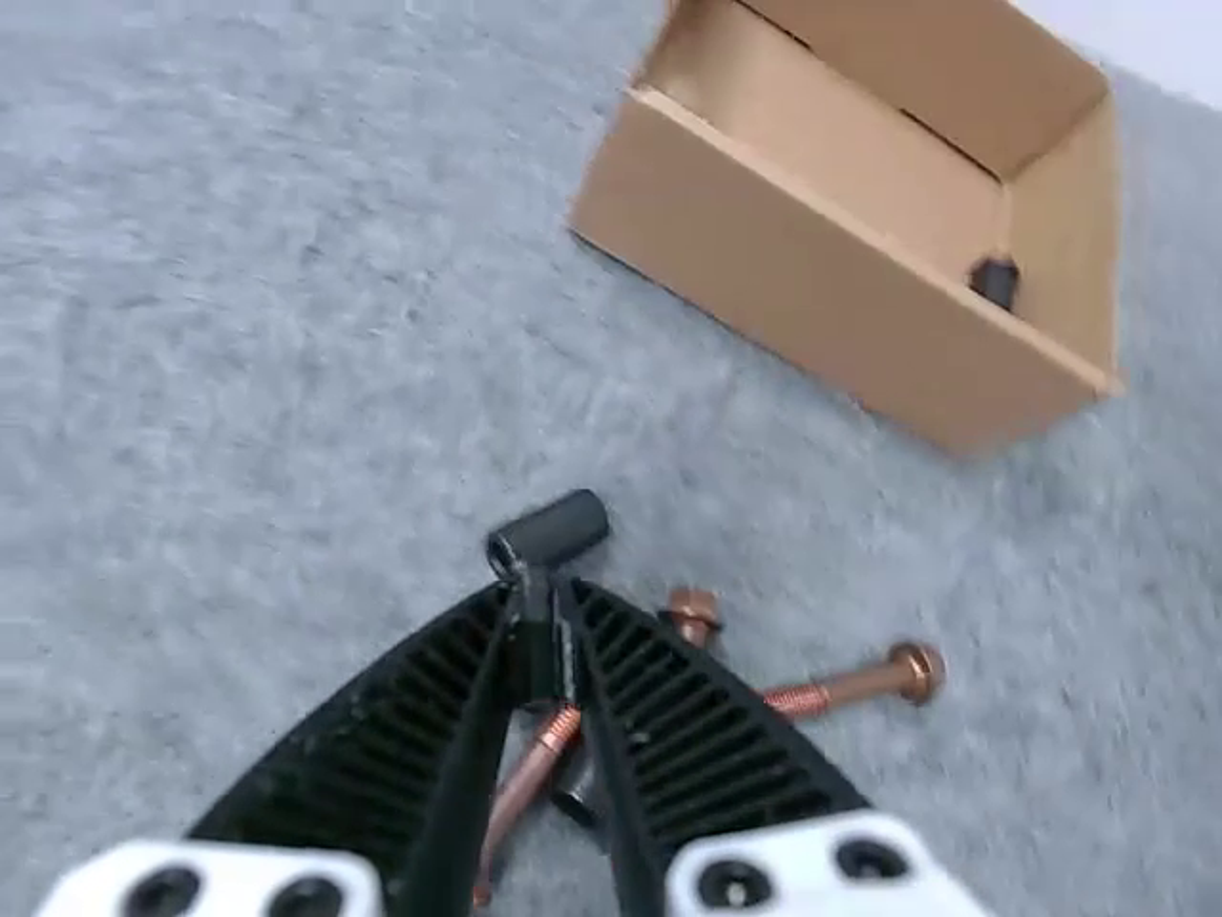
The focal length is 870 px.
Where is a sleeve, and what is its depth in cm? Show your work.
Location: (548, 530)
Edges: (490, 565), (606, 510)
Size in the image = sqrt((606 - 490)**2 + (565 - 510)**2) = 128 px
Actual size ~ 3.8 cm
Distance from the camera = focal length * actual size / size in the image = 870 * 3.8 / 128 = 25.8 cm
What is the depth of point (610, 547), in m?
0.270
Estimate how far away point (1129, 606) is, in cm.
32.9
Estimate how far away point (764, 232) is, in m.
0.281
